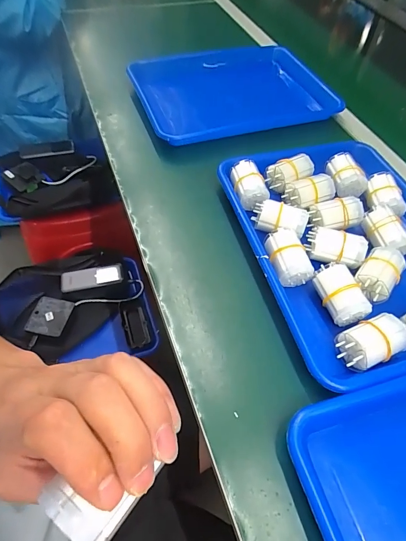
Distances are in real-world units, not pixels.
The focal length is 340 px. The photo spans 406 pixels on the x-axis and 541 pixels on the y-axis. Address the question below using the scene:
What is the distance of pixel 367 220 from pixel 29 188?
0.735 meters

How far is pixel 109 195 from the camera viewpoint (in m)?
0.780

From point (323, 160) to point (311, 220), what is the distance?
142mm

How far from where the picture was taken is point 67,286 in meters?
0.709

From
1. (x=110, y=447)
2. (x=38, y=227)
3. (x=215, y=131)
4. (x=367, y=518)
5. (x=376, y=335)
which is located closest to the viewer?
(x=110, y=447)

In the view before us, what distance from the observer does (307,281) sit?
0.377 meters

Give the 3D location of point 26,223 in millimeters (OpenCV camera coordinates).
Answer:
(-413, -110, 789)

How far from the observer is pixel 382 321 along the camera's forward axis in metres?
0.327

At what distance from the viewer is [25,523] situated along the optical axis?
0.323 meters

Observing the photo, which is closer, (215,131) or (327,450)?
(327,450)

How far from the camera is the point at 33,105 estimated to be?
0.944m

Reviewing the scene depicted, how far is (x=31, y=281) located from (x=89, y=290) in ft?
0.392

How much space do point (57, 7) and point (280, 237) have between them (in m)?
0.827

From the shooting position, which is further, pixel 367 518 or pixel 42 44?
pixel 42 44

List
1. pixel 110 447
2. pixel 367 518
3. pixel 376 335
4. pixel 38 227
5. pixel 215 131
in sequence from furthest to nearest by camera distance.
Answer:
1. pixel 38 227
2. pixel 215 131
3. pixel 376 335
4. pixel 367 518
5. pixel 110 447

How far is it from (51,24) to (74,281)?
62.4 cm

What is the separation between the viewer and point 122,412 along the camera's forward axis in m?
0.151

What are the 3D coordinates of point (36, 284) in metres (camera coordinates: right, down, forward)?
(-0.350, 0.029, 0.711)

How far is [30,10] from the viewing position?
738 mm

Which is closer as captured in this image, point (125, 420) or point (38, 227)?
point (125, 420)

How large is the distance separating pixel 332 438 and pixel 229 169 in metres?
0.341

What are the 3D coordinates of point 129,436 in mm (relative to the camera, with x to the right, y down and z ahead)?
(-32, 73, 147)

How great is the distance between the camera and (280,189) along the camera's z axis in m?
0.458
